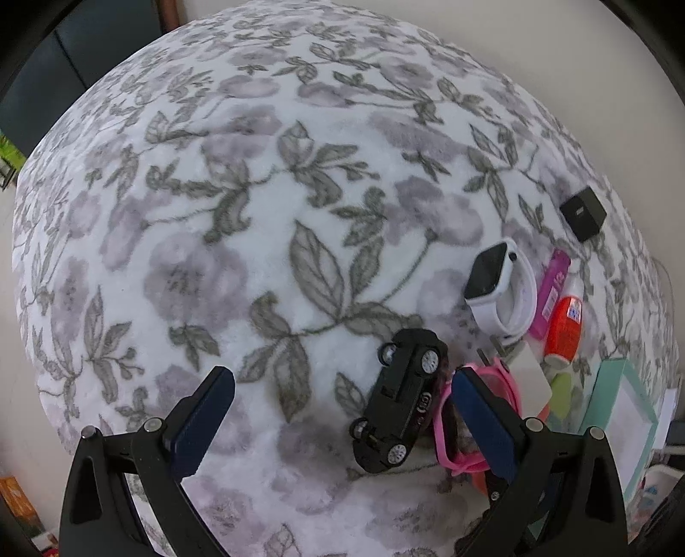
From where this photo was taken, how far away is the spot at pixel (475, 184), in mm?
Roughly 174mm.
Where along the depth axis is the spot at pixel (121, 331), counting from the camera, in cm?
Roughly 13.0cm from the viewpoint.
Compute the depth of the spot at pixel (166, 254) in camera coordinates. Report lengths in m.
0.144m or so.
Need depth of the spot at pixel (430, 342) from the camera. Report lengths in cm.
Around 11.5cm.
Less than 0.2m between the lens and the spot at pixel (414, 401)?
yes
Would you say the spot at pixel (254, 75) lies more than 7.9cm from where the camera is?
yes
